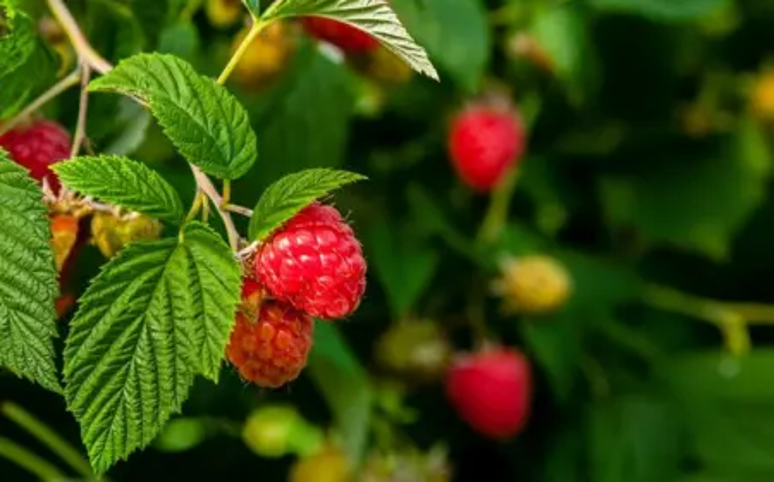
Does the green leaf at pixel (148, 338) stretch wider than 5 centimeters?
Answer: no
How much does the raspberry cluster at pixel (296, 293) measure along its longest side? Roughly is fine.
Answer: around 4 centimeters
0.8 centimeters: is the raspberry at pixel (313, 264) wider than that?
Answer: yes
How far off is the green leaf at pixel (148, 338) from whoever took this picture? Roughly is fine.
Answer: around 46 centimeters
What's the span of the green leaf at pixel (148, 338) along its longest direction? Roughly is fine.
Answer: around 5 centimeters
